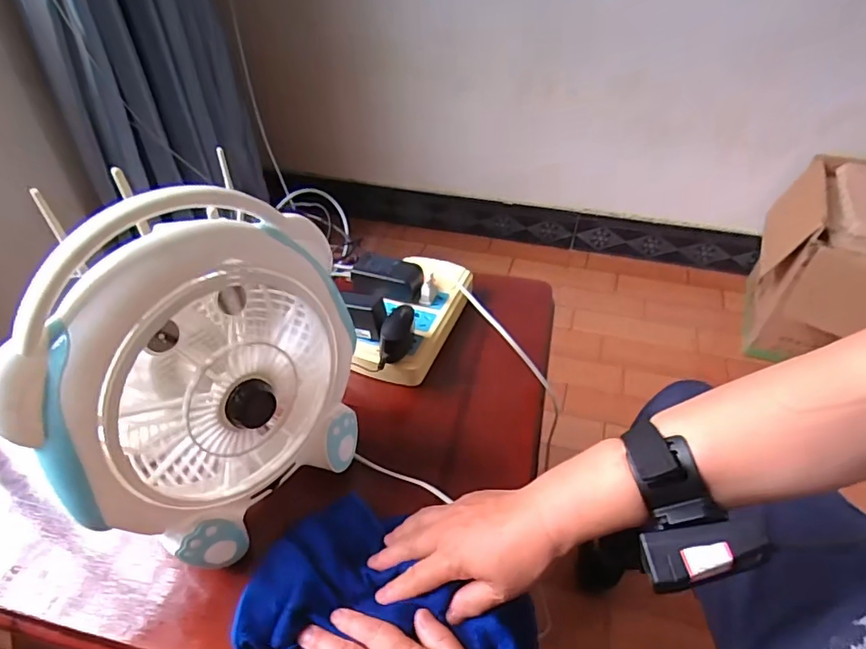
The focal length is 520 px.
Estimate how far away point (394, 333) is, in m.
0.54
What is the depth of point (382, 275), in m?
0.62
